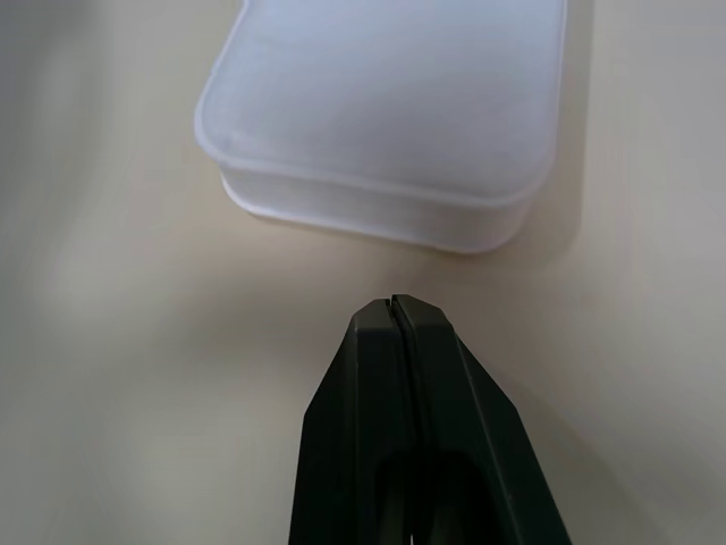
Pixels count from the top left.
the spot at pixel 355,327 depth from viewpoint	2.9 inches.
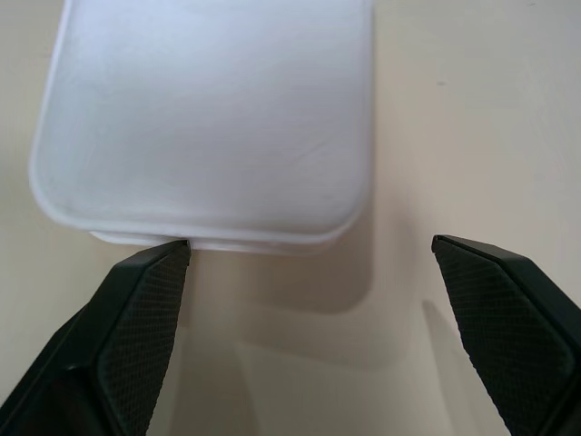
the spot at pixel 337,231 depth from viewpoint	3.8 inches.
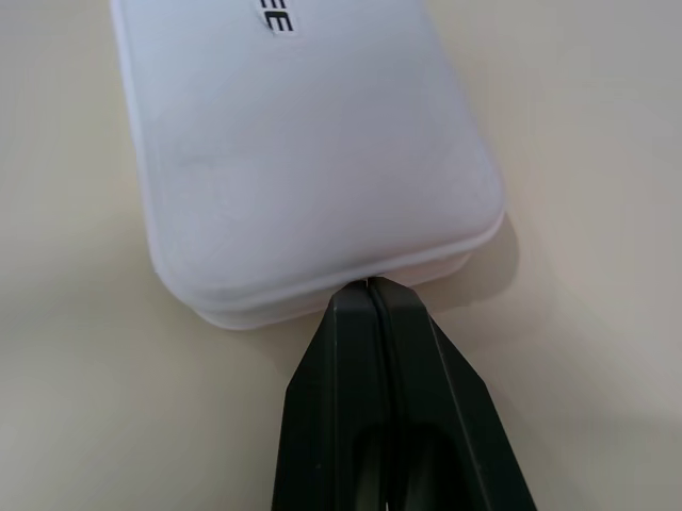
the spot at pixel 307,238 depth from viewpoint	3.3 inches.
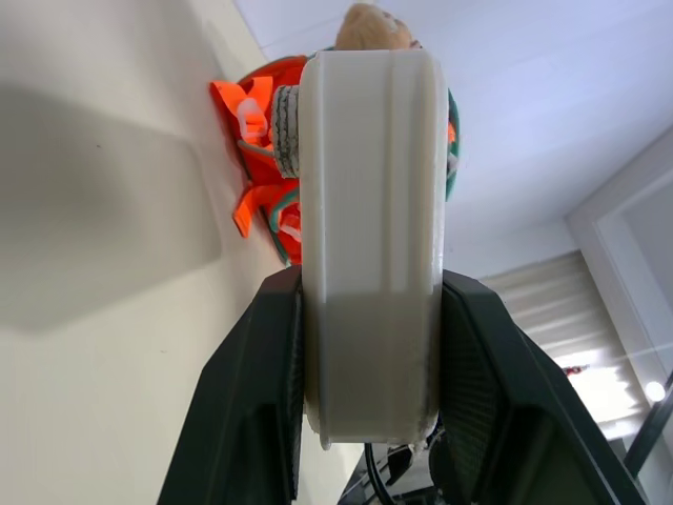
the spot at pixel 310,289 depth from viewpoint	3.1 inches.
